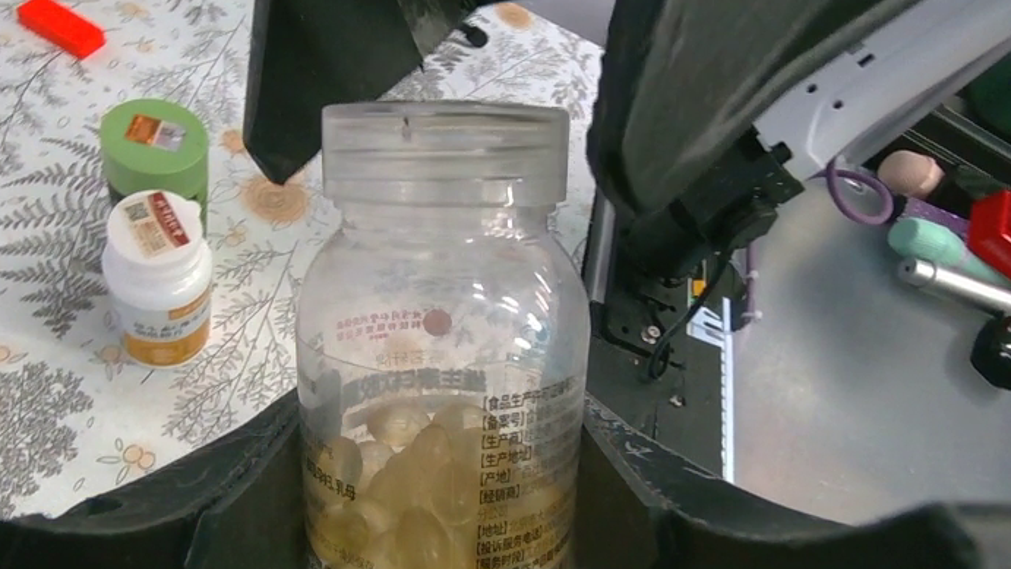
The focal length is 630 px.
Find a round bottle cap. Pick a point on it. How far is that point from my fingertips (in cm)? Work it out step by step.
Where the fingertips would meet: pixel (440, 393), depth ≈ 14.9 cm
Round bottle cap: pixel (435, 154), depth ≈ 8.5 cm
Forward = object depth - fingertip depth = 8.5 - 14.9 = -6.4 cm
Right of the fingertips ≈ 0.0 cm
Down from the fingertips ≈ -4.0 cm
Straight-line distance = √(forward² + right² + down²) = √((-6.4)² + 0.0² + (-4.0)²) = 7.5 cm
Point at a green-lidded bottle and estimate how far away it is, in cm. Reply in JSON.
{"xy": [155, 139], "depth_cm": 30.6}
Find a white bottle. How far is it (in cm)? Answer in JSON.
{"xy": [155, 256], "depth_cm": 27.5}
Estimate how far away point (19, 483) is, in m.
0.308
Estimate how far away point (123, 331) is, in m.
0.326
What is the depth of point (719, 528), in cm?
6.2
